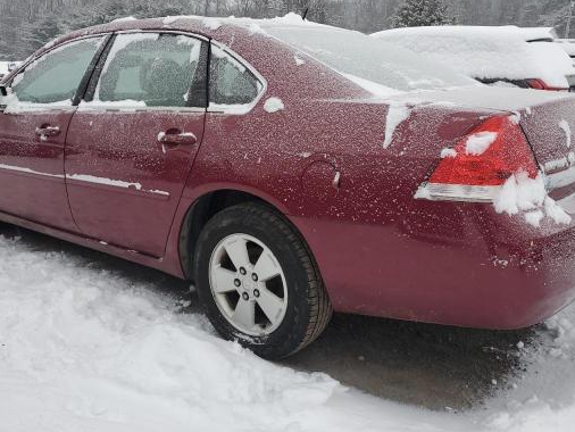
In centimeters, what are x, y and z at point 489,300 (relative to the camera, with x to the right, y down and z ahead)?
(70, 29, 198)

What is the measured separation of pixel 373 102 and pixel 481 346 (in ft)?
4.43

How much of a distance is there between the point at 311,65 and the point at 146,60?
104 cm

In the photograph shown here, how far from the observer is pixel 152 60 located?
291cm

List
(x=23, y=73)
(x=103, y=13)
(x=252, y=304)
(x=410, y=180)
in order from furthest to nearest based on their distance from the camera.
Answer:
(x=103, y=13) > (x=23, y=73) > (x=252, y=304) > (x=410, y=180)

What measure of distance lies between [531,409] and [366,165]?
112 cm

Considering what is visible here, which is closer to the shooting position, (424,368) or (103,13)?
(424,368)

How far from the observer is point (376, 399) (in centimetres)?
232

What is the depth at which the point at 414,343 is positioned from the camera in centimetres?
276

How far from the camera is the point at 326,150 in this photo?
214cm

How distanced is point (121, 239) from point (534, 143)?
2.07 m

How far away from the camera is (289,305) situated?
2.36 meters

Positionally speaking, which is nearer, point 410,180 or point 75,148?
point 410,180

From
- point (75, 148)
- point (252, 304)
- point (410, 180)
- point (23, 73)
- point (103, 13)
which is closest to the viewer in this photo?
point (410, 180)

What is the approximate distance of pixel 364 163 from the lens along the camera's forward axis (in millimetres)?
2056

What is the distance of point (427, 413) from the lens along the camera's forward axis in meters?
2.25

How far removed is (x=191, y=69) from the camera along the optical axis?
2.70 m

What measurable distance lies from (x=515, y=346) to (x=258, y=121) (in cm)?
162

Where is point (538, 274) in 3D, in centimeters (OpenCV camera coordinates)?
(85, 20, 193)

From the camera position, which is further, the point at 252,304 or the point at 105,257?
the point at 105,257

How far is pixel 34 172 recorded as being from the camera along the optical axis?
3322mm

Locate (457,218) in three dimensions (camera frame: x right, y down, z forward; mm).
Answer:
(579, 9, 1924)

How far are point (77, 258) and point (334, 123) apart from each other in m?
2.32
